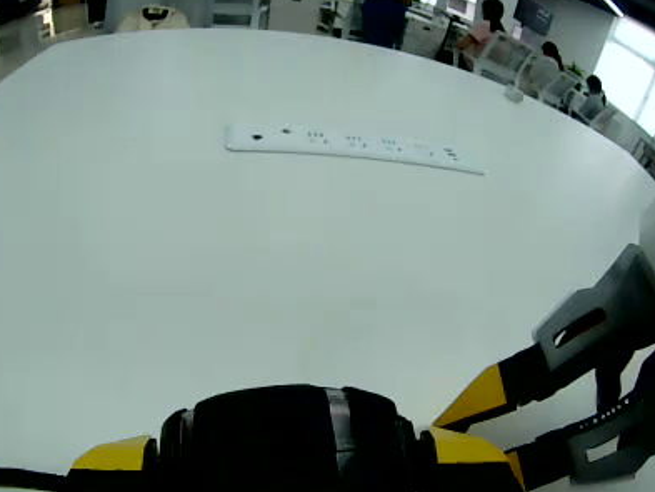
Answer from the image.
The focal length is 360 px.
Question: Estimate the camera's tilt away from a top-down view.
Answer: 47 degrees.

